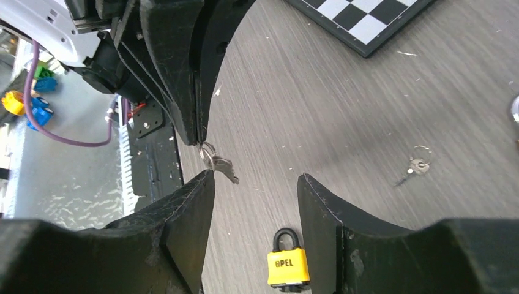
Laterally, the key located at (x=418, y=168) lies away from the gripper tips by 18 centimeters right.
The left-right offset of the yellow padlock located at (x=289, y=278) with respect to the end effector is 3 centimeters right.
Along the tool axis, the key located at (x=418, y=168) sits beyond the tool tip by 9 centimeters.
